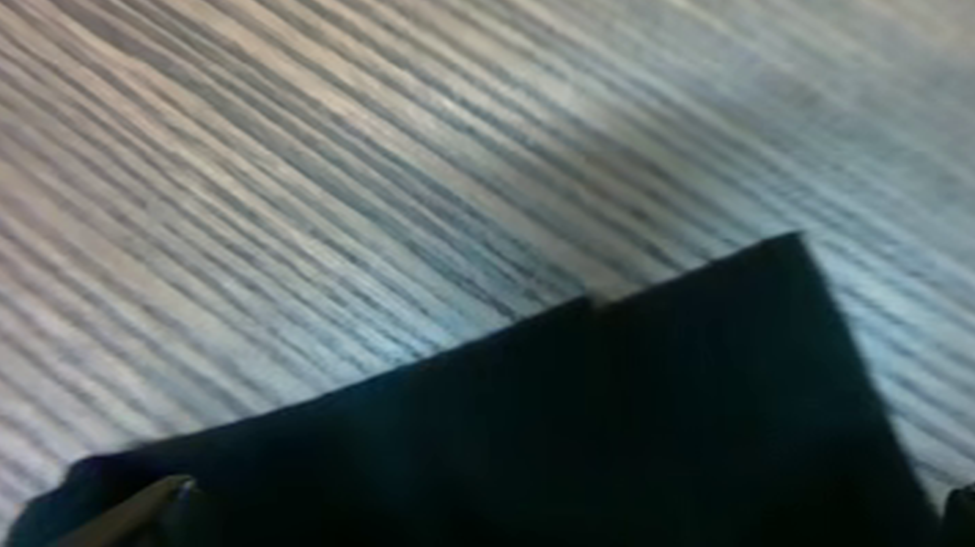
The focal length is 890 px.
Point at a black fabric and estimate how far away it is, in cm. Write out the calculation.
Pixel: (600, 509)
Edge pixels: (75, 468), (907, 468)
Size in pixels = 907 - 75 = 832 px
True size ~ 12.6 cm
Depth = focal length * true size / size in pixels = 890 * 12.6 / 832 = 13.5 cm
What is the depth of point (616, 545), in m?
0.13
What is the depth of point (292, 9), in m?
0.15
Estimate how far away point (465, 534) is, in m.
0.13
